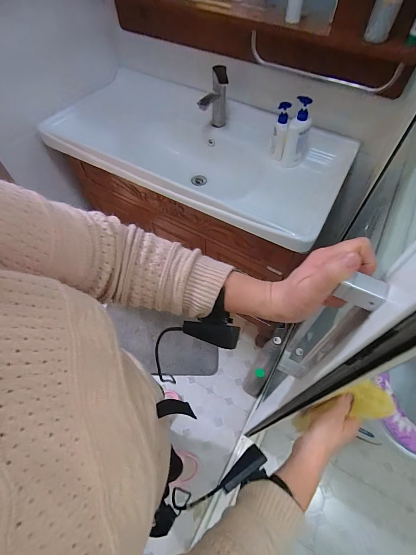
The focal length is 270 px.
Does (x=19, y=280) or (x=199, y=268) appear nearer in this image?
(x=19, y=280)

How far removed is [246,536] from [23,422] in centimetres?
25.9

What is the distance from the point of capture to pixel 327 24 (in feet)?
2.521

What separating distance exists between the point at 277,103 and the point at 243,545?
107.9 cm

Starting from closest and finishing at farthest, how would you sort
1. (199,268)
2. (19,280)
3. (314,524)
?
1. (19,280)
2. (199,268)
3. (314,524)

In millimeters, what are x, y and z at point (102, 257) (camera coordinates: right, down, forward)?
(-112, -21, 299)

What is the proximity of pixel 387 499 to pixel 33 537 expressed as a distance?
1.423 m

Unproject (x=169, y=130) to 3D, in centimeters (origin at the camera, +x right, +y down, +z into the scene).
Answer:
(-14.8, -58.0, 111.2)

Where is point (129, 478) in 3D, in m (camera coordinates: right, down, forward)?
(-0.060, 0.156, 0.209)

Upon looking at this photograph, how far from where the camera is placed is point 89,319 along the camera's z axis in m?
0.250

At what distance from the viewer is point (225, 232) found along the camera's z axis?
2.845 feet

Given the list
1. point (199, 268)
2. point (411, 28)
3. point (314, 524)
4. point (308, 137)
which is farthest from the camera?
point (314, 524)

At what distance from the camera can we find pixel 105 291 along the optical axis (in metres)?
0.327

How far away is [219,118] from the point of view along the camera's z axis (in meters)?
1.025

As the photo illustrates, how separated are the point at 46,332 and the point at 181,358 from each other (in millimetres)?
1185

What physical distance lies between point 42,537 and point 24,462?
0.041 metres

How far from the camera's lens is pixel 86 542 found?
0.539 ft

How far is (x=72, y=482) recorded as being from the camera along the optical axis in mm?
177

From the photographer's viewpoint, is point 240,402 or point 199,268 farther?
point 240,402

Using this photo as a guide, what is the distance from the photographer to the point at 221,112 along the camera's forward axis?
3.312ft

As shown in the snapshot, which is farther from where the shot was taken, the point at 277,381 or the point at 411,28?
the point at 277,381

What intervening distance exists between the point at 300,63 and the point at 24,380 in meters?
0.989

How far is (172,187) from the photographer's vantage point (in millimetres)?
859
